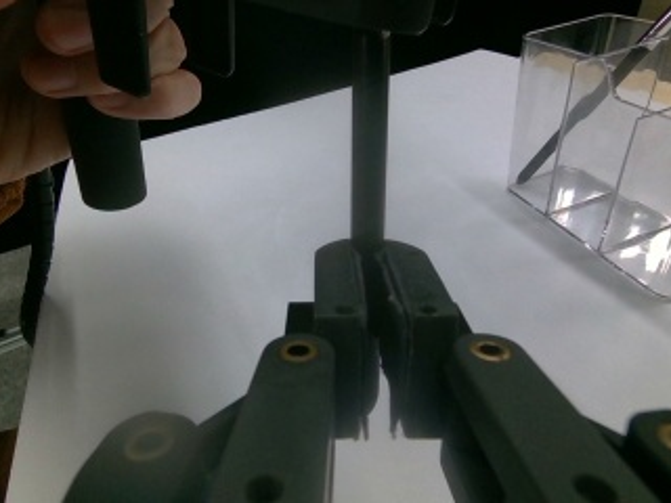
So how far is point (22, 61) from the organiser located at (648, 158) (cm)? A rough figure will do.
Estimated: 25 cm.
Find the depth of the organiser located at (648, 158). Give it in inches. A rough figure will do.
Roughly 8 in.
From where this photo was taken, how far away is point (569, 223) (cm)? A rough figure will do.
Maybe 26 cm.
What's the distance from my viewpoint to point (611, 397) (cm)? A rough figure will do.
Estimated at 19 cm.
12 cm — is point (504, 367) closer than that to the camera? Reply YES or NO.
YES.
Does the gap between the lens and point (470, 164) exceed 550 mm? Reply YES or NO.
NO.
